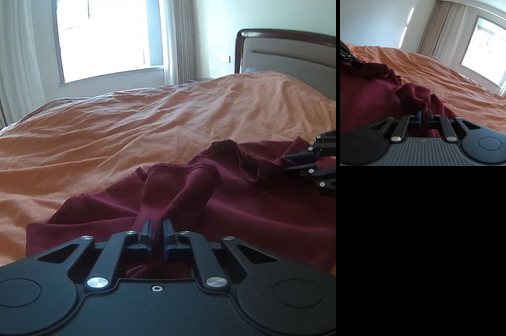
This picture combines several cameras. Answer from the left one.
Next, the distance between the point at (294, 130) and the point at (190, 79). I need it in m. 2.52 metres
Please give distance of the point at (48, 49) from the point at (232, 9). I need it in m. 2.21 metres
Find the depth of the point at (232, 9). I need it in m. 1.66 metres
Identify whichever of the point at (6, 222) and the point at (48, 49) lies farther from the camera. the point at (48, 49)
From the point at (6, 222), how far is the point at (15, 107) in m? 2.50 metres
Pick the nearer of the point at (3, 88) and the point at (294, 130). the point at (294, 130)
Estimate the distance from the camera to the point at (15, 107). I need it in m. 1.89 metres
